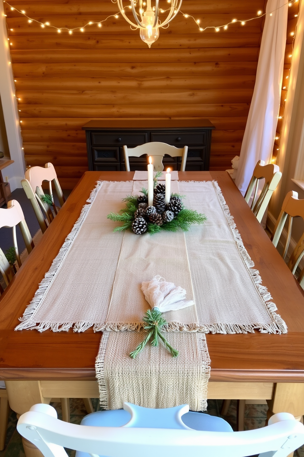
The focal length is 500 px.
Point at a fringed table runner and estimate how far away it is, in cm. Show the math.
Pixel: (121, 301)
Edge pixels: (34, 298), (267, 292)
Apparent size = sqrt((267 - 34)^2 + (298 - 292)^2) = 233 px
Physical size ≈ 82.9 cm
Distance from the camera = focal length * physical size / apparent size = 500 * 82.9 / 233 = 177.9 cm
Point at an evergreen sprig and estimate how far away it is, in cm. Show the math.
Pixel: (154, 333)
Edge pixels: (153, 345), (154, 308)
Apparent size = sqrt((154 - 153)^2 + (345 - 308)^2) = 37 px
Physical size ≈ 11.7 cm
Distance from the camera = focal length * physical size / apparent size = 500 * 11.7 / 37 = 158.1 cm
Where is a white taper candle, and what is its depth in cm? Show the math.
Pixel: (150, 182)
Edge pixels: (150, 156), (150, 205)
Apparent size = 205 - 156 = 49 px
Physical size ≈ 22.0 cm
Distance from the camera = focal length * physical size / apparent size = 500 * 22.0 / 49 = 224.5 cm
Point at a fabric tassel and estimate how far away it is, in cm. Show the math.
Pixel: (160, 305)
Edge pixels: (134, 358), (167, 282)
Apparent size = sqrt((167 - 134)^2 + (358 - 282)^2) = 83 px
Physical size ≈ 27.6 cm
Distance from the camera = focal length * physical size / apparent size = 500 * 27.6 / 83 = 166.3 cm
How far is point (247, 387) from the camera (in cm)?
151.5
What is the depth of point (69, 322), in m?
1.614
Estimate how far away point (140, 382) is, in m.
1.461
